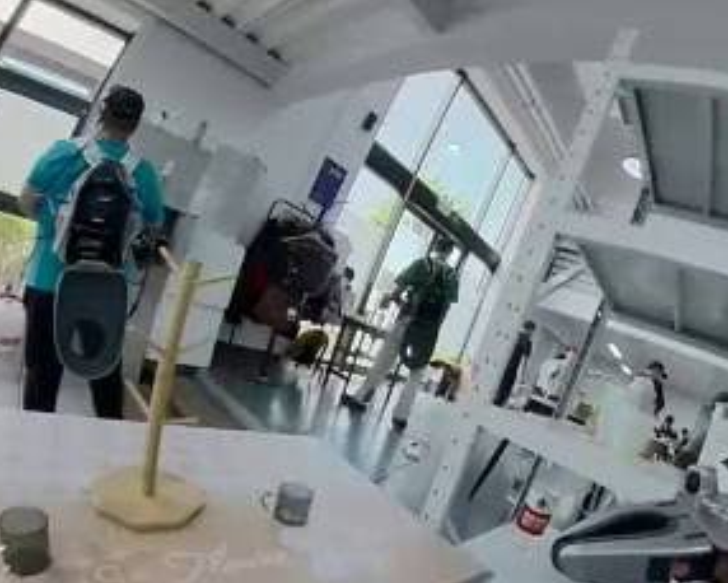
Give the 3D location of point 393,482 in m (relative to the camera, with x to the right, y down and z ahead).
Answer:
(0.123, 1.116, 2.129)

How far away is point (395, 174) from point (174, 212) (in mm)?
2678

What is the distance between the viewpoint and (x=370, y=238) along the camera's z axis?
4.916 metres

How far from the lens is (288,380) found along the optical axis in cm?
375.3

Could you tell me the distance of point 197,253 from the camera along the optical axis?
3.145 m

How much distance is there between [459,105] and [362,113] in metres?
1.715

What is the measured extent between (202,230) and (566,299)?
5.174 meters

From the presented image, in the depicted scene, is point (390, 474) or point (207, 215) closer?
point (390, 474)

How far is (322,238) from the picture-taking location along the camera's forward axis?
3.774 metres

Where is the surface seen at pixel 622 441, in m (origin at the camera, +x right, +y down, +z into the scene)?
(0.484, 0.269, 0.580)

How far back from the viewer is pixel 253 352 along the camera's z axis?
3.900 m

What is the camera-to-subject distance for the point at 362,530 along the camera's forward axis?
585mm

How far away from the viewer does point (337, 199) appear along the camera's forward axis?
4254mm

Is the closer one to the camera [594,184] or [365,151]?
[365,151]

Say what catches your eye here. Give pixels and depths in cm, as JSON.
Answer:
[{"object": "mug tree", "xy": [156, 444], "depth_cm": 51.8}]

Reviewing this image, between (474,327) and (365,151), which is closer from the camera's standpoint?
(365,151)

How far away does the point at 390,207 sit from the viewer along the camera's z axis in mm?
5021

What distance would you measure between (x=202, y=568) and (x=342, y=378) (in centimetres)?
395.0
